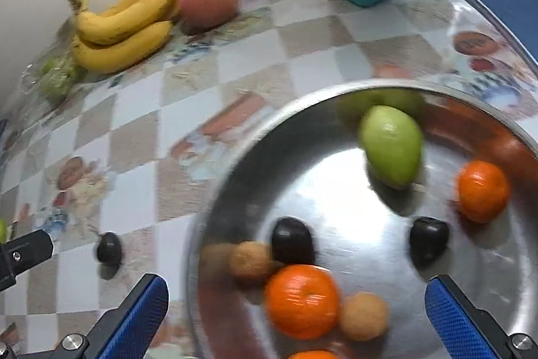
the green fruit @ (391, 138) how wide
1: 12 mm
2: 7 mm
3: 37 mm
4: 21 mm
3

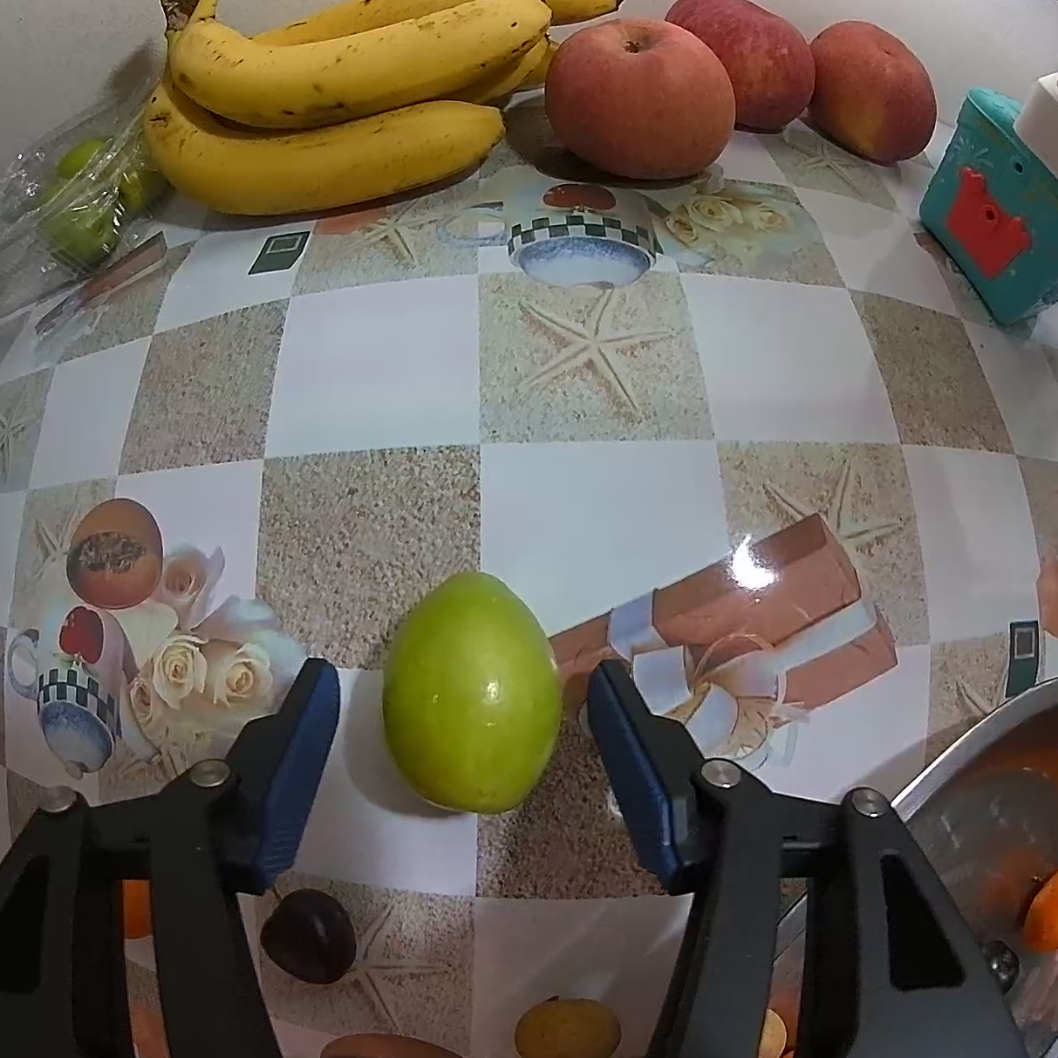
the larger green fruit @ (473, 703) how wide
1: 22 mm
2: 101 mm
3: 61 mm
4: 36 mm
4

